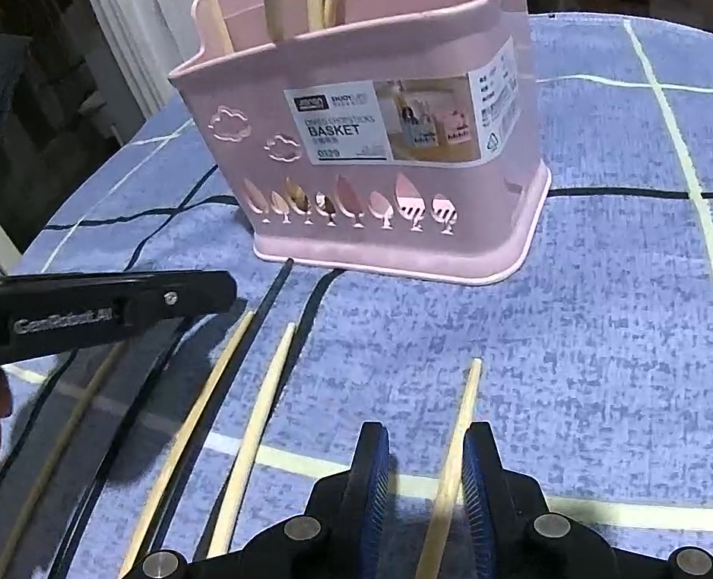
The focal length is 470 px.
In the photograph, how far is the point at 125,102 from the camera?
165.1cm

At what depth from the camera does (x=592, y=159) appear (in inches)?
8.78

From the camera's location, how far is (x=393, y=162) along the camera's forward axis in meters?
0.168

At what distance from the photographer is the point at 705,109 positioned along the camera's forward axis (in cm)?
23.4

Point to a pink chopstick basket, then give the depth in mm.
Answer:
[492,221], 174 mm

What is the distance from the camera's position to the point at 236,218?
286 millimetres

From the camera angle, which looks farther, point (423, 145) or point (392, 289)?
point (392, 289)

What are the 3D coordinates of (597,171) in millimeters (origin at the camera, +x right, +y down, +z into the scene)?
(122, -63, 214)

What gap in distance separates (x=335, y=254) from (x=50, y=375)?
0.646ft

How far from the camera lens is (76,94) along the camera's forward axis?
2715 mm

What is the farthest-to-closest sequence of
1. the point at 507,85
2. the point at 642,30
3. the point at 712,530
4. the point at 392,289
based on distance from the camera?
the point at 642,30, the point at 392,289, the point at 507,85, the point at 712,530

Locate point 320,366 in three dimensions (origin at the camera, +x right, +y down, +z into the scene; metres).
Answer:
(-0.014, 0.030, 0.181)

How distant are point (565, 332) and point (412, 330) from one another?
58 mm

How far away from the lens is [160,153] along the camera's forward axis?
44.8cm

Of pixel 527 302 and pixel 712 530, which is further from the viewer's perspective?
pixel 527 302

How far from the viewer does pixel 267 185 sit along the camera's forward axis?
212 mm

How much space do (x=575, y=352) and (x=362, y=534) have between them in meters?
0.104

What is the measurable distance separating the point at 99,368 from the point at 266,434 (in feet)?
0.423
